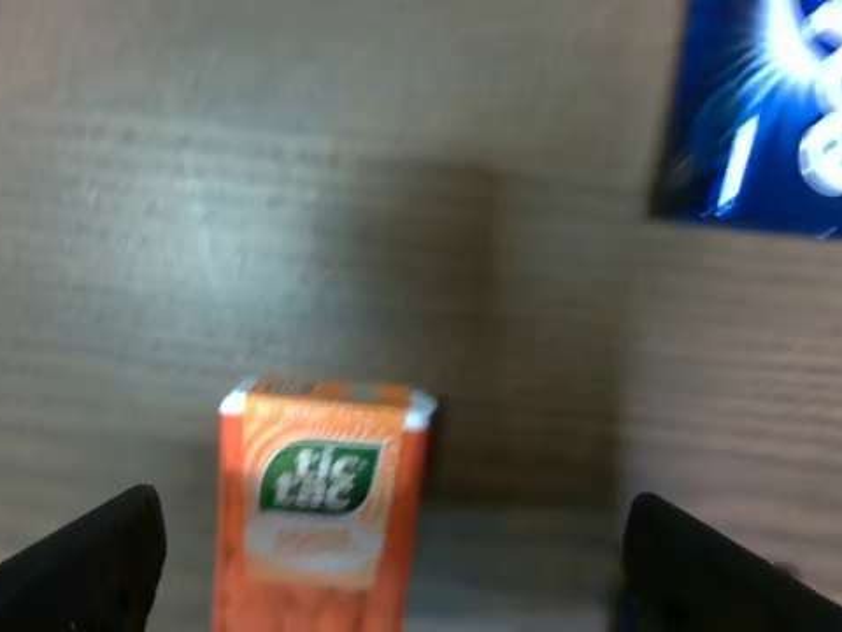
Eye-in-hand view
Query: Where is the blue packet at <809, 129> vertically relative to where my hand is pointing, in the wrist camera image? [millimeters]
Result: up 60
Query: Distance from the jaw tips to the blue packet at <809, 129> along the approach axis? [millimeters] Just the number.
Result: 40
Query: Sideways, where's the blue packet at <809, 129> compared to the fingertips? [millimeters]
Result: right 74
